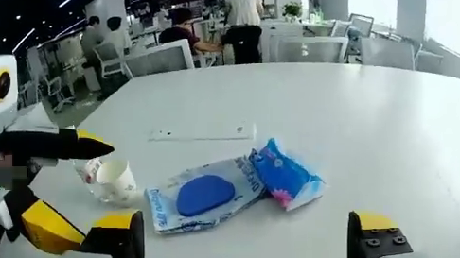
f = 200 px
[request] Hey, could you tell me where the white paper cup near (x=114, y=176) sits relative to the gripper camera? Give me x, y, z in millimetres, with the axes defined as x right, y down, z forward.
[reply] -251, 99, 332
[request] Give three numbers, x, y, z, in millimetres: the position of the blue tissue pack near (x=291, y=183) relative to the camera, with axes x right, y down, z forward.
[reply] 85, 97, 323
